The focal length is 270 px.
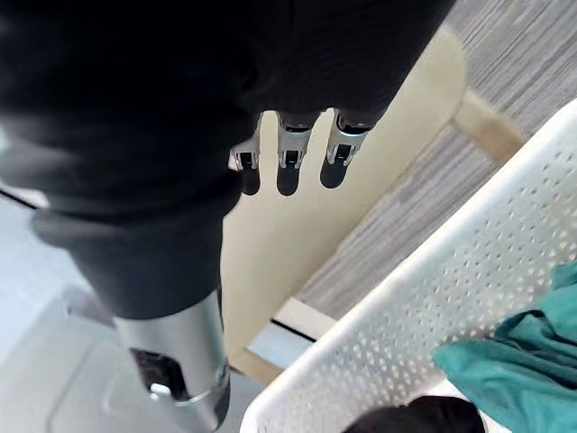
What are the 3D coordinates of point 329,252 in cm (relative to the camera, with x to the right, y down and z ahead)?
(4.9, 2.6, 27.5)

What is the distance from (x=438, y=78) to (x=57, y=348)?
54.1 centimetres

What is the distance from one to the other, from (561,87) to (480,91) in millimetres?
265

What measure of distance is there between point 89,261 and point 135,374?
1.461 ft

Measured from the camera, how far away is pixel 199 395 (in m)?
0.088

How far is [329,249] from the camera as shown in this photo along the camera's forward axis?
27.4 centimetres

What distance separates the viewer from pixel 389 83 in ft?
0.225

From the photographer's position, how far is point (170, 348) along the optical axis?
0.078 metres

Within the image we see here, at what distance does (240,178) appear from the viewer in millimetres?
66

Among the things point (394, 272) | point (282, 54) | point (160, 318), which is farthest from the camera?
point (394, 272)

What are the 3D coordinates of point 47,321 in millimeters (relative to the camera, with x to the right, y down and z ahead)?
(-342, 140, 399)

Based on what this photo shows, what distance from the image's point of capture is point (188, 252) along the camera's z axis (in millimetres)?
67

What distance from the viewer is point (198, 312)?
0.256ft

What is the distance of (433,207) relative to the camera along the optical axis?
87.2 cm

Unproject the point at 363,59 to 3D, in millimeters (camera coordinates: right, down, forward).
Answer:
(18, -36, 59)

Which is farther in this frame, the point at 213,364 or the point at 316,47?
the point at 213,364

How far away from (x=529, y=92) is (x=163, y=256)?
1.075 meters

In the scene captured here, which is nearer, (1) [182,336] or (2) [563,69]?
(1) [182,336]

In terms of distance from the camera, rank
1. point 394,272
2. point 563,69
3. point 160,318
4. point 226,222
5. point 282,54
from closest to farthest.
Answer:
point 282,54
point 160,318
point 394,272
point 226,222
point 563,69

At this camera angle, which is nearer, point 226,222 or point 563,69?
point 226,222

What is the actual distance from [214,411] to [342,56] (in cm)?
11.2

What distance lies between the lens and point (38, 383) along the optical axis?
0.334 m

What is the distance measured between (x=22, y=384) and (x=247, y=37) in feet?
1.549
